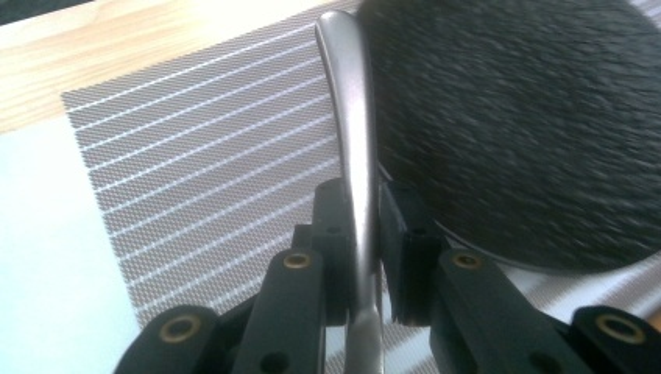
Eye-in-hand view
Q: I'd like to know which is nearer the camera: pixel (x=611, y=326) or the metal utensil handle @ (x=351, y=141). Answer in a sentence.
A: That's pixel (x=611, y=326).
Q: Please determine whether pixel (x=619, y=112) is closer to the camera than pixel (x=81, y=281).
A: No
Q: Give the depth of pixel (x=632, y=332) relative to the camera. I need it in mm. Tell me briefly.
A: Maybe 56 mm.
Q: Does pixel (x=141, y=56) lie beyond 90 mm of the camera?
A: Yes
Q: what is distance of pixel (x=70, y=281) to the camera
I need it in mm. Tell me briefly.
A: Approximately 151 mm.
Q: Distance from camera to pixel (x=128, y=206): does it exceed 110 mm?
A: Yes
